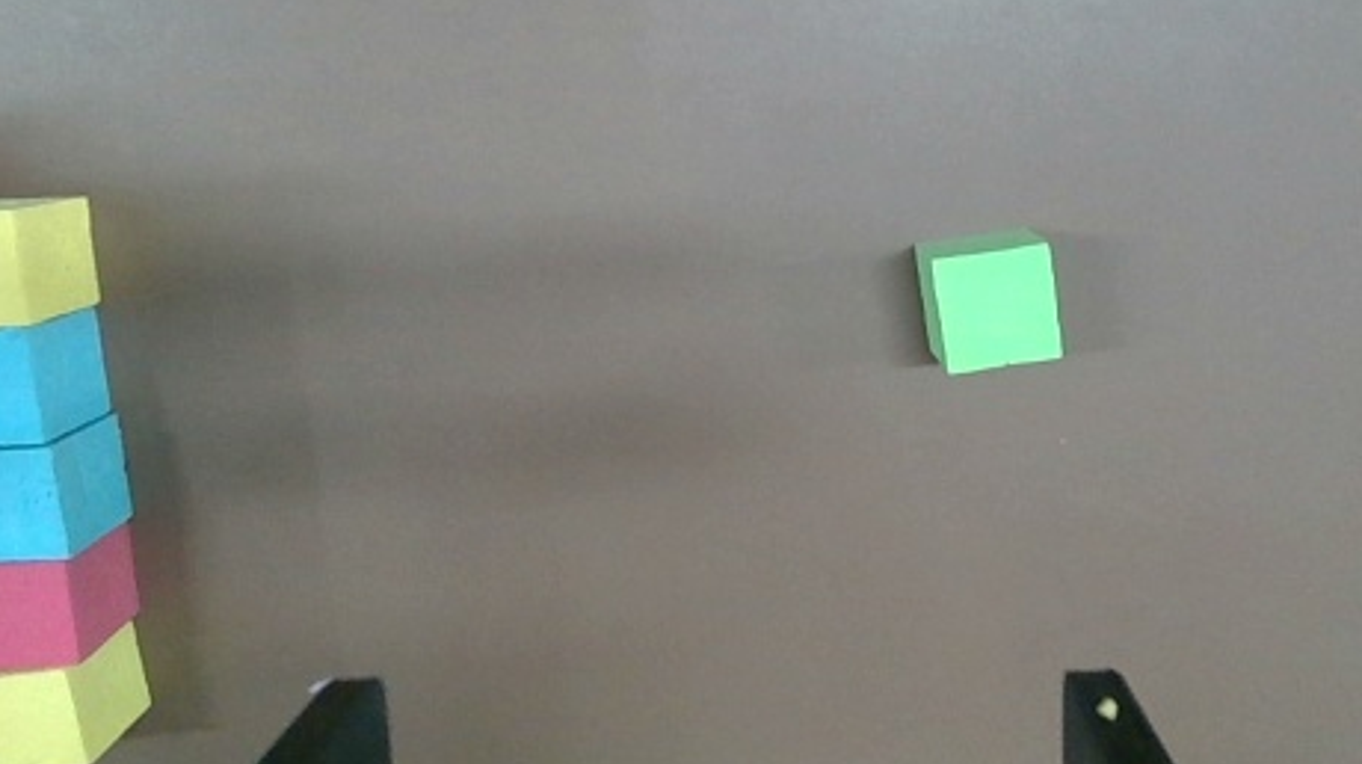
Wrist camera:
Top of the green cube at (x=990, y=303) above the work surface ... 0.06 m
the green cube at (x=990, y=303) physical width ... 0.06 m
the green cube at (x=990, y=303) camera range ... 0.57 m
